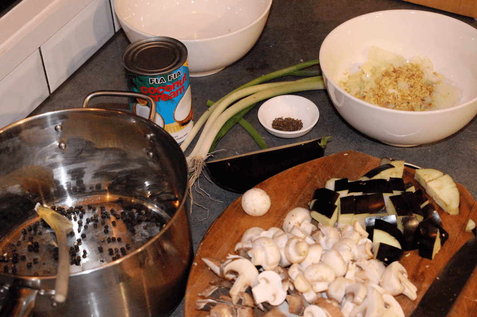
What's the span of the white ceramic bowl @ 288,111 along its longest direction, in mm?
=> 79 mm
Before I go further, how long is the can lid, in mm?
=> 73 mm
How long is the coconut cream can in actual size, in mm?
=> 125 mm
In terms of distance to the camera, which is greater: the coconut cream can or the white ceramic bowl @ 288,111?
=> the white ceramic bowl
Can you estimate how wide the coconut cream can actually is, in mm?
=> 70 mm
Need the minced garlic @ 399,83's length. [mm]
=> 145 mm
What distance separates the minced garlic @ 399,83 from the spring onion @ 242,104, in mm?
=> 196 mm
